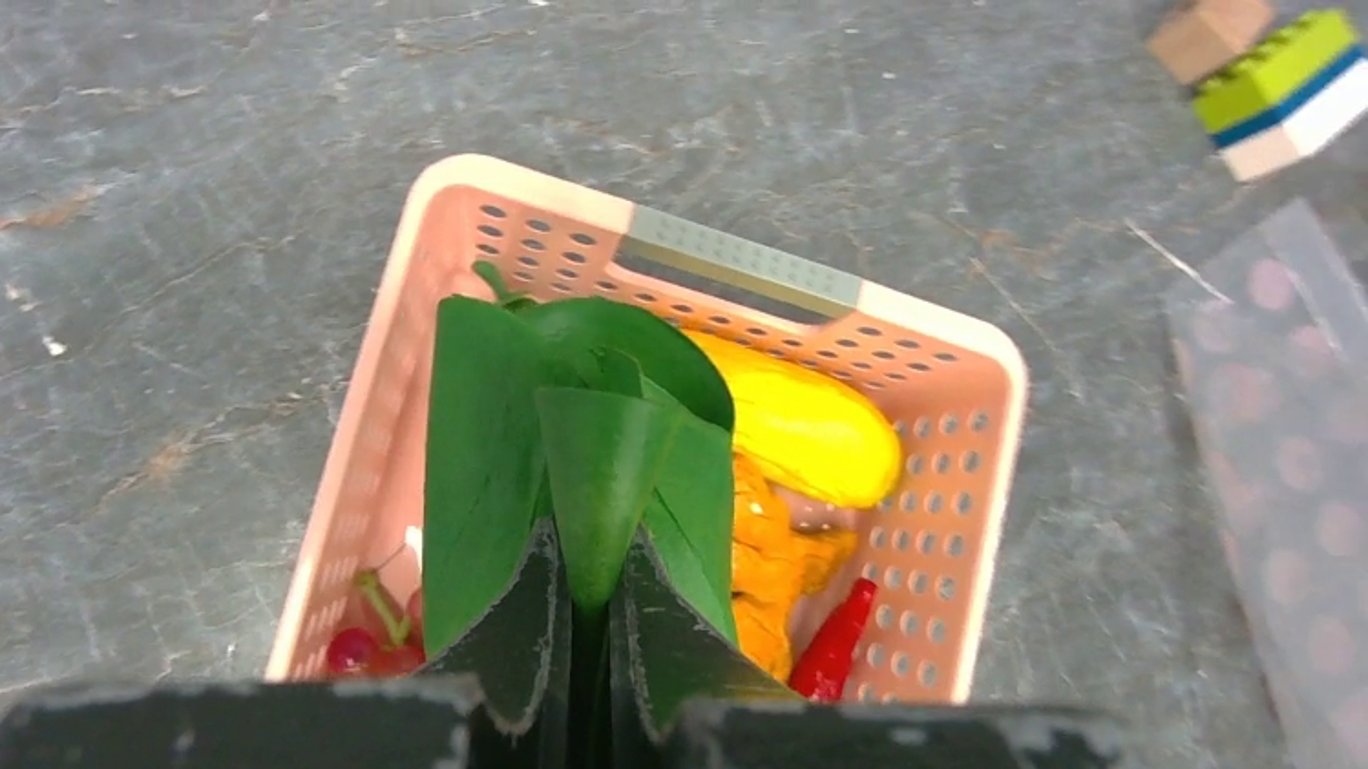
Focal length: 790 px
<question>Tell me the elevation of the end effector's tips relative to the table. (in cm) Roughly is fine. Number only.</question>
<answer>17</answer>
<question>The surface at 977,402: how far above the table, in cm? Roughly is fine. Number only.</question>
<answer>7</answer>
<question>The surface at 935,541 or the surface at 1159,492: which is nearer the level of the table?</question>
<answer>surface at 1159,492</answer>
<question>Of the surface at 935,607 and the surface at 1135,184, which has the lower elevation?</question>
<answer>surface at 1135,184</answer>
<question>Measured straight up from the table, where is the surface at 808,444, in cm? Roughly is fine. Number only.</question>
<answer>4</answer>
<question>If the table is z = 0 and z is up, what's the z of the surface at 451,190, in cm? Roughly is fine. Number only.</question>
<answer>8</answer>
